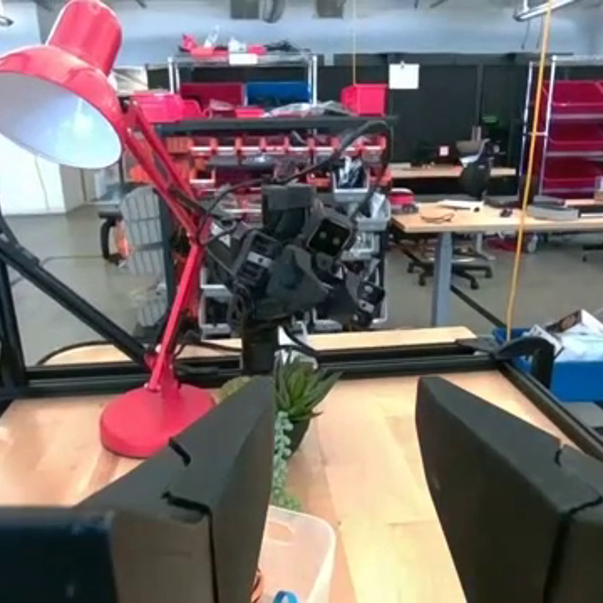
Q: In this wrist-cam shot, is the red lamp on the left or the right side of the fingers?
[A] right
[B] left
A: [B] left
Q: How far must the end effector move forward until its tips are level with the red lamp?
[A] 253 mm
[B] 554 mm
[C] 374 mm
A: [C] 374 mm
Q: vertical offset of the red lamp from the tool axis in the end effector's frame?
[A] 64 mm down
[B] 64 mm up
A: [B] 64 mm up
